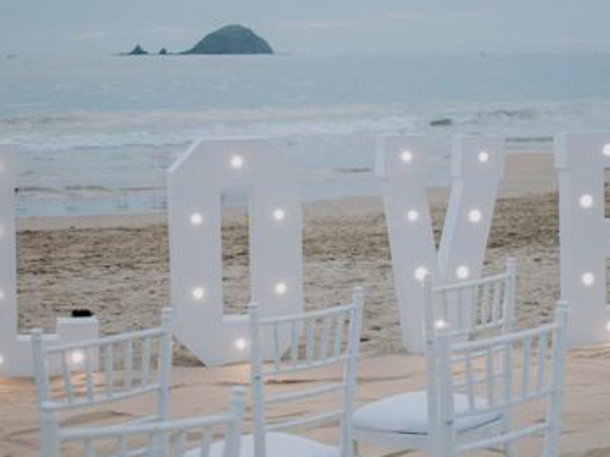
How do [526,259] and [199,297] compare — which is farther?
[526,259]

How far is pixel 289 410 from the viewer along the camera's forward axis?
20.1 feet

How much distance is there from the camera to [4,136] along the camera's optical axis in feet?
94.1

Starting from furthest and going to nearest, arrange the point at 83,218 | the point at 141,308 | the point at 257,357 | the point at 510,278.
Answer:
the point at 83,218 > the point at 141,308 > the point at 510,278 > the point at 257,357

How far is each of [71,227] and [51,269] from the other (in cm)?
318

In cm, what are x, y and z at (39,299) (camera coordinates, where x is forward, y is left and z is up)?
(1021, 219, -59)

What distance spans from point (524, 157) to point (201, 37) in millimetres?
21192

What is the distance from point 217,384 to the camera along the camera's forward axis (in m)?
6.72

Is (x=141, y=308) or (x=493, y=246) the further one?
(x=493, y=246)

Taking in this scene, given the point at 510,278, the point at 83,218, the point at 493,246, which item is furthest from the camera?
the point at 83,218

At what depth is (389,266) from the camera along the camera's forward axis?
36.9 ft

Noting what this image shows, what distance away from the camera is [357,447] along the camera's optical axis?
5060 millimetres

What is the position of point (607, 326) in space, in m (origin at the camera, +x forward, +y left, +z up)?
(7.29, -1.84, -0.59)

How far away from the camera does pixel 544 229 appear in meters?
13.1

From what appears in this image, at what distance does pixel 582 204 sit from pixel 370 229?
704cm

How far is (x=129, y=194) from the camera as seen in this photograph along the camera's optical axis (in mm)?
18917

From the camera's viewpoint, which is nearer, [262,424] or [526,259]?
[262,424]

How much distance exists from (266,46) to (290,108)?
277 inches

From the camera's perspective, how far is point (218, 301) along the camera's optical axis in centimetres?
704

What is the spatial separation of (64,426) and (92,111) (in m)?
28.3

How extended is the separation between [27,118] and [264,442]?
28548 mm

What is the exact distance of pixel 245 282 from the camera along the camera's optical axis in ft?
34.7

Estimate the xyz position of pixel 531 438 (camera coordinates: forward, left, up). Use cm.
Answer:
(546, -103, -95)
